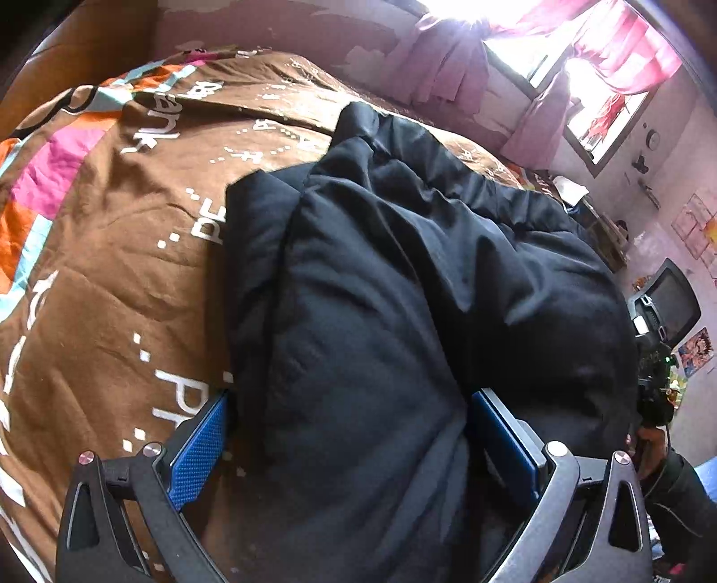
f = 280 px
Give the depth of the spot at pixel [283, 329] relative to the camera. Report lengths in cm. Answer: 8.7 centimetres.
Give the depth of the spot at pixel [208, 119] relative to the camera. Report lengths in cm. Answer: 24.7 centimetres.
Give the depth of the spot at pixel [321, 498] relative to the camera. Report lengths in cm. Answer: 6.8 centimetres.
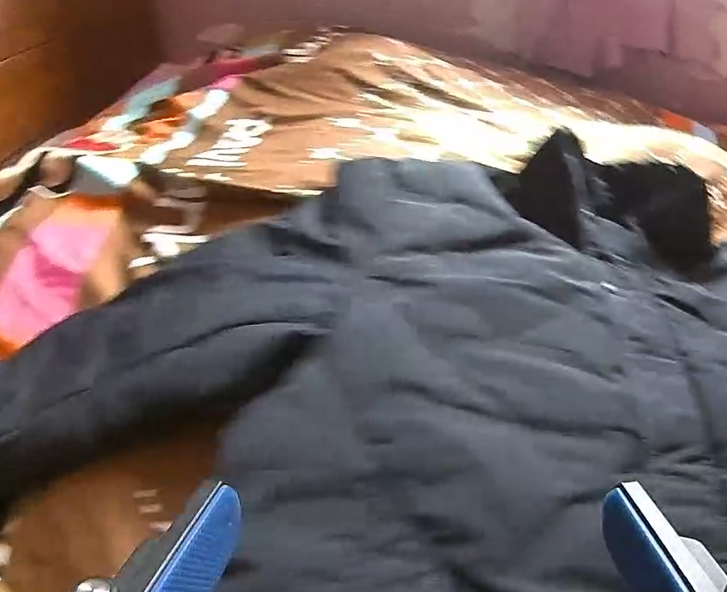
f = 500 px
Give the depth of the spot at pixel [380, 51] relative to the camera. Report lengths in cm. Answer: 88.0 centimetres.
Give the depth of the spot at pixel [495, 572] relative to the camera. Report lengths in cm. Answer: 19.6 centimetres.
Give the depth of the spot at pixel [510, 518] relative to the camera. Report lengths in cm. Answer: 20.7 centimetres.
